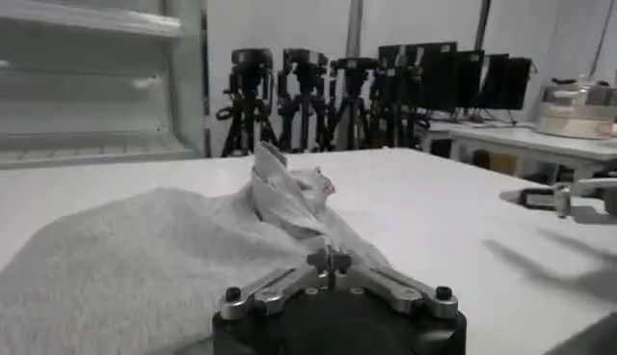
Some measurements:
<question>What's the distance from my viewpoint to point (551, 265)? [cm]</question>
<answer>Maybe 31.7 cm.</answer>
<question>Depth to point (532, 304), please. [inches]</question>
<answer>About 10.1 in from the camera.</answer>
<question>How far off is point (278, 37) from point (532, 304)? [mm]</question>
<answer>Around 1700 mm, point to point.</answer>
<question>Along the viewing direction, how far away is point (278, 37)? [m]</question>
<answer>1.678 m from the camera.</answer>
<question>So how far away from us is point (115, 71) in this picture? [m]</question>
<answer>Its depth is about 1.137 m.</answer>
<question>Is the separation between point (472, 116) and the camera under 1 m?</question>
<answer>no</answer>
